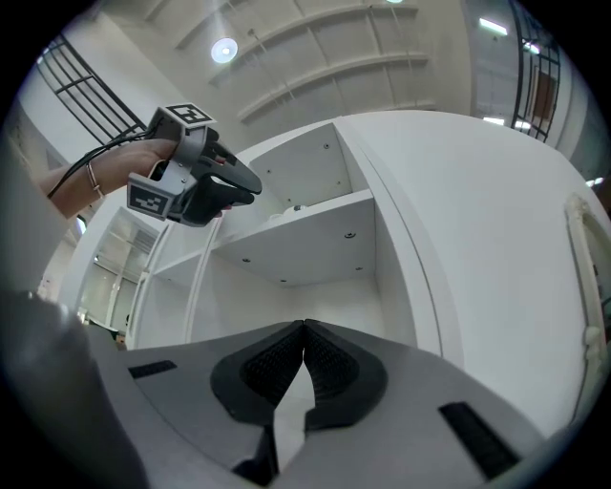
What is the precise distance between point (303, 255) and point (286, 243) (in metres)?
0.044

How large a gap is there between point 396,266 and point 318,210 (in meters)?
0.096

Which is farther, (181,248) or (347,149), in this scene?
(181,248)

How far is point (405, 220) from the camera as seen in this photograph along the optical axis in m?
0.108

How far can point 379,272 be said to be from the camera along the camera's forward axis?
0.246m

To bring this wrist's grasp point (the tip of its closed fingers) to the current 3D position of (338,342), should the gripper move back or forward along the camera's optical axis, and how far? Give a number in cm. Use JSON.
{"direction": "back", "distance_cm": 3.6}

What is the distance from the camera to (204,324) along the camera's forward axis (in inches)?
7.03

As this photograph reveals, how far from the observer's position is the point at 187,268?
1.015 feet

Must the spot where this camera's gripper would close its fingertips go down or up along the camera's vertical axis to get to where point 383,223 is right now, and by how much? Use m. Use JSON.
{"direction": "up", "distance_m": 0.075}

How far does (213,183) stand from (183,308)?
542 millimetres

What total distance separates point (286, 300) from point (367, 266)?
235mm

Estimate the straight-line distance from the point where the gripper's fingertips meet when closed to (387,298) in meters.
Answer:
0.164

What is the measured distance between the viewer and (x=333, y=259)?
0.251 m

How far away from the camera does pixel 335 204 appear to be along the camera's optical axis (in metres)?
0.150

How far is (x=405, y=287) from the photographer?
8.9cm

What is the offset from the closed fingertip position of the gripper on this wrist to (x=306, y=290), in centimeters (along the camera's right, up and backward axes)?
(1.3, -6.7, -27.2)

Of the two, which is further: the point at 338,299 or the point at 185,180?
the point at 338,299

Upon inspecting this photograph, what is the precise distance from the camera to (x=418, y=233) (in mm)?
99

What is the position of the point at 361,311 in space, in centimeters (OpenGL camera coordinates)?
(12.8, -14.9, -29.9)

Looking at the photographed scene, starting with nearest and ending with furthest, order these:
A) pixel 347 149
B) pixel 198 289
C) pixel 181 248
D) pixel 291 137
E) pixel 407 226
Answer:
pixel 407 226
pixel 198 289
pixel 347 149
pixel 291 137
pixel 181 248

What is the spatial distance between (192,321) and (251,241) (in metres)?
0.150

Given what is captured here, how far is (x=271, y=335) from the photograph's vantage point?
7.6cm

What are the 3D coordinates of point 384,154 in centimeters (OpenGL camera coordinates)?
(33.2, 38.5, -50.0)

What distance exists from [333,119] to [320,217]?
32.8 cm

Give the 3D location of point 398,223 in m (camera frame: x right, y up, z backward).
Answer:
(0.080, 0.020, -0.110)

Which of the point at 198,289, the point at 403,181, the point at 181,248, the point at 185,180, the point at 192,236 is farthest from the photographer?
the point at 192,236

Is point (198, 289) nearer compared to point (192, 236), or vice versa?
point (198, 289)
